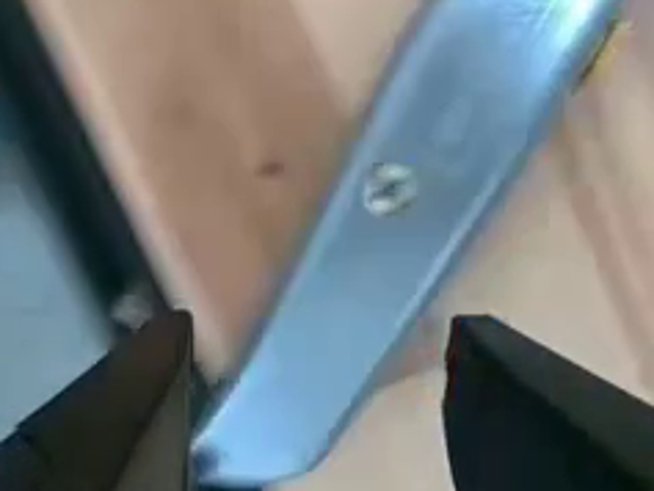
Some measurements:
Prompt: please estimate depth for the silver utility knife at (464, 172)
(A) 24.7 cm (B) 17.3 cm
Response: (B) 17.3 cm

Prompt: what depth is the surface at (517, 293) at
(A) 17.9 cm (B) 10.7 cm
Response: (A) 17.9 cm

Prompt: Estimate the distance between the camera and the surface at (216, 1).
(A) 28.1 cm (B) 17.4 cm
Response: (B) 17.4 cm

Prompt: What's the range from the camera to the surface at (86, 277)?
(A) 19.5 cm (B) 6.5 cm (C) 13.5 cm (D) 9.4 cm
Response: (A) 19.5 cm

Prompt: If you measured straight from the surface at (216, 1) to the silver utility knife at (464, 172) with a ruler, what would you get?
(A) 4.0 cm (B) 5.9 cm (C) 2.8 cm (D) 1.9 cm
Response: (B) 5.9 cm

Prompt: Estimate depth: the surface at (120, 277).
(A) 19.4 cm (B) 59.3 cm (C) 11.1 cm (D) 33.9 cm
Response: (A) 19.4 cm

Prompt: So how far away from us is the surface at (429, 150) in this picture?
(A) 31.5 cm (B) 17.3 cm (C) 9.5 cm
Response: (B) 17.3 cm

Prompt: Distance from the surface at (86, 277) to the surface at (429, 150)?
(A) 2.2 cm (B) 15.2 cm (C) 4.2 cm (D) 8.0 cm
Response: (D) 8.0 cm

